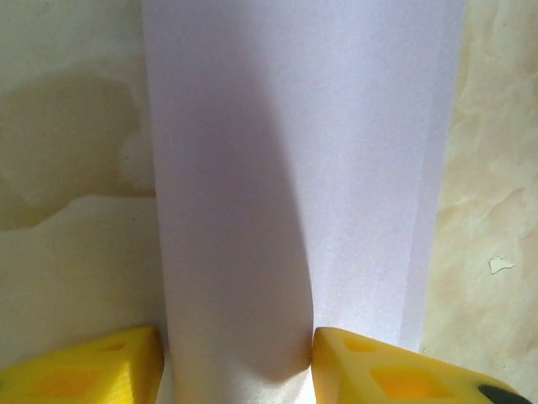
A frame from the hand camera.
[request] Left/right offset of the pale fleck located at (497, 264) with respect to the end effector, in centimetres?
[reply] 10.2 centimetres right
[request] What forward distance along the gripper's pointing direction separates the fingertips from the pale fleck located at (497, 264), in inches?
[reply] roughly 2.1 inches
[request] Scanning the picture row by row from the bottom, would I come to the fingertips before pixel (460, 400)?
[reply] no
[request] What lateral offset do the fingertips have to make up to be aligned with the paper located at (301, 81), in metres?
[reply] 0.015 metres right
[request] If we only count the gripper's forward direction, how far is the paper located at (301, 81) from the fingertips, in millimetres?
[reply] roughly 23 millimetres
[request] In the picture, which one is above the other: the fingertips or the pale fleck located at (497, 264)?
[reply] the pale fleck located at (497, 264)
